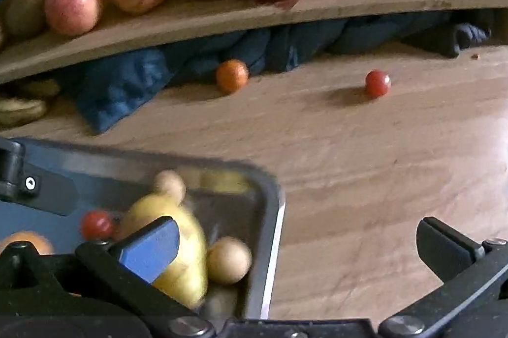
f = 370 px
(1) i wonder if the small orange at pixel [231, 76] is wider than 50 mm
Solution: nope
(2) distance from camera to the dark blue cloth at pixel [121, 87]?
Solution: It's about 32.4 cm away.
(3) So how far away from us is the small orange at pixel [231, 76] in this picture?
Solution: The small orange at pixel [231, 76] sits about 33.6 cm away.
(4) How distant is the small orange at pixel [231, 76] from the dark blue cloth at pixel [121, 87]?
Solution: Approximately 10.9 cm.
